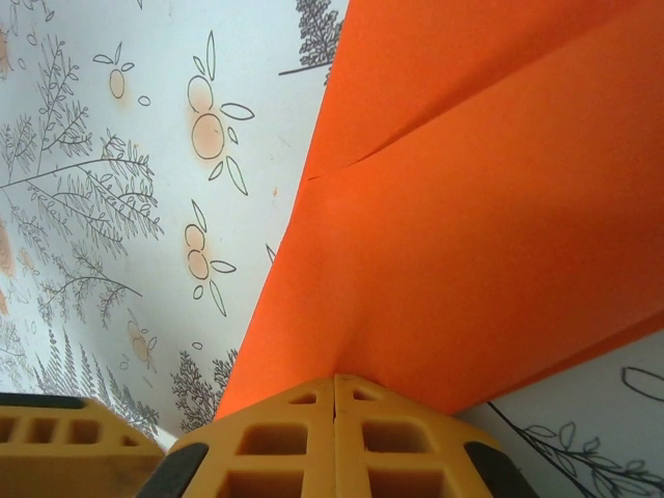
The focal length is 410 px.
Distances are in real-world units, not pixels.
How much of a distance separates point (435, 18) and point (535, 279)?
0.042 meters

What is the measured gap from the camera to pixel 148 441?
0.140 meters

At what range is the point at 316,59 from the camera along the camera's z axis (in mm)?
77

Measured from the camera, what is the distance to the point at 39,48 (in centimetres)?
14.3

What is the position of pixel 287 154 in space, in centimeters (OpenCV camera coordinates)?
(-1.0, -2.0, 8.7)

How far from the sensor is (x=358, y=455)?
61 millimetres

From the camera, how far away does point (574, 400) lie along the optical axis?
6.4cm

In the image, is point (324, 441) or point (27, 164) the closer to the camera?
point (324, 441)

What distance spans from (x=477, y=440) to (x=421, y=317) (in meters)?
0.021

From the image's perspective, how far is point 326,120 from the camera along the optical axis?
7.6 cm

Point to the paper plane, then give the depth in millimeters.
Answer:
(467, 228), 65 millimeters

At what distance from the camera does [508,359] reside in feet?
0.217

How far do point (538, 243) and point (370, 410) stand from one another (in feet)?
0.135

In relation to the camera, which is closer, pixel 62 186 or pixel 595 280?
pixel 595 280

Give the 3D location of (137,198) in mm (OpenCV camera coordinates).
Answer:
(-62, -16, 129)

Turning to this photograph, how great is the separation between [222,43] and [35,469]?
132 millimetres

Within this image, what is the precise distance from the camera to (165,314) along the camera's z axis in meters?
0.137

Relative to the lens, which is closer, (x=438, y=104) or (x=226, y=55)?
(x=438, y=104)
